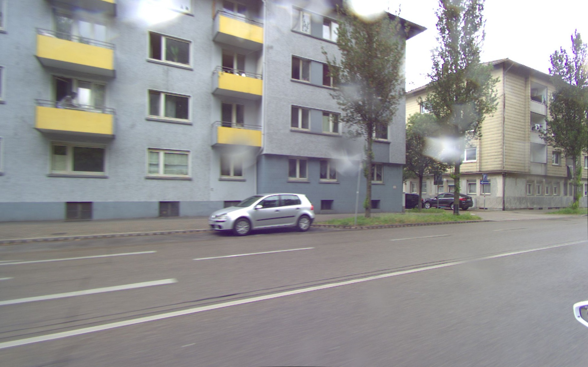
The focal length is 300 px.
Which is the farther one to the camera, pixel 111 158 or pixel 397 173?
pixel 397 173

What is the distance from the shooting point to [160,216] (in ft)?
48.4

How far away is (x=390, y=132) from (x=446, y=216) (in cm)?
655

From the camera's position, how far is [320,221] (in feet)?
46.2

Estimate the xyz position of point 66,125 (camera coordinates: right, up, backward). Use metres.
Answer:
(-9.18, 2.32, -12.07)

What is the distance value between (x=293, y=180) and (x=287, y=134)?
2.52 m

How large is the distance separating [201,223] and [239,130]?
526 centimetres

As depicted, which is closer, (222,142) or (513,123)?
(222,142)

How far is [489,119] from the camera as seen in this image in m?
28.4

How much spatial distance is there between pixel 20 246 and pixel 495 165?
3273 centimetres

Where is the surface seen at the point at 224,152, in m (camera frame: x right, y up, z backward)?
(-3.87, 1.71, -16.33)

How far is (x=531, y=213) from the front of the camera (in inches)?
890

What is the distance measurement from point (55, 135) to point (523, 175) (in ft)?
120

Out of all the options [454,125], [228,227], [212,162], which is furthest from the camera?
[454,125]

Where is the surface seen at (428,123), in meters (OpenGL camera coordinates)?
(9.84, 4.47, -22.36)

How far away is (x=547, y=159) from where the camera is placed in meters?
31.4

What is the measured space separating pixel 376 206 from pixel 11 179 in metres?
18.9

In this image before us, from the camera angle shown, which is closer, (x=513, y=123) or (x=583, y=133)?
(x=583, y=133)

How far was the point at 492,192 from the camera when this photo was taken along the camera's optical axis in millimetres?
28142

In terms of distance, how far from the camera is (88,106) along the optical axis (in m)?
13.3

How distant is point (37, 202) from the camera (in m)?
12.4

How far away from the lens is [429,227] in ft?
43.2

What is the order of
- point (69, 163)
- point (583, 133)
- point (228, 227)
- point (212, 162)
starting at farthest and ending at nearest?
point (583, 133), point (212, 162), point (69, 163), point (228, 227)
